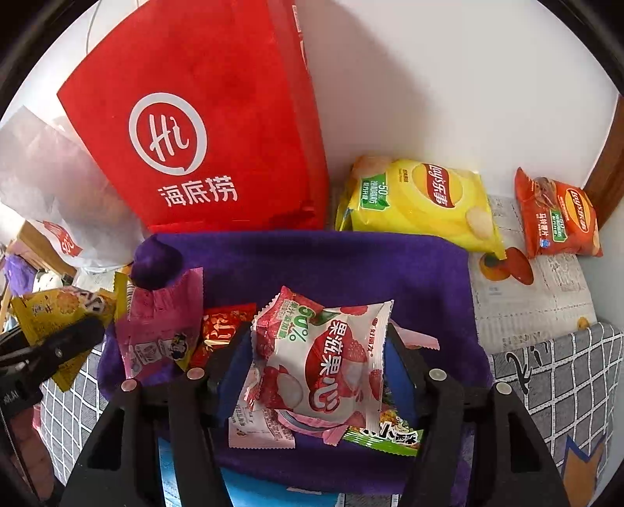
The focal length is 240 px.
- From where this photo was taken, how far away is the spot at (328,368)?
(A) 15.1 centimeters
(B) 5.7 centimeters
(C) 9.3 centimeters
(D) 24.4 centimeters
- (C) 9.3 centimeters
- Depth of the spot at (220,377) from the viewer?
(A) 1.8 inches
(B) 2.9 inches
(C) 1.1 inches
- (B) 2.9 inches
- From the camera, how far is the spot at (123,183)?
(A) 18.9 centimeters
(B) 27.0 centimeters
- (A) 18.9 centimeters
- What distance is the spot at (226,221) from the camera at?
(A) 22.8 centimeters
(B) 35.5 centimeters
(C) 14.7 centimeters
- (A) 22.8 centimeters
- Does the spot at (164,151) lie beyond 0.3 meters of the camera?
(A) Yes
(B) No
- (B) No
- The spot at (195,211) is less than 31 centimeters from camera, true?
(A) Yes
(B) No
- (A) Yes
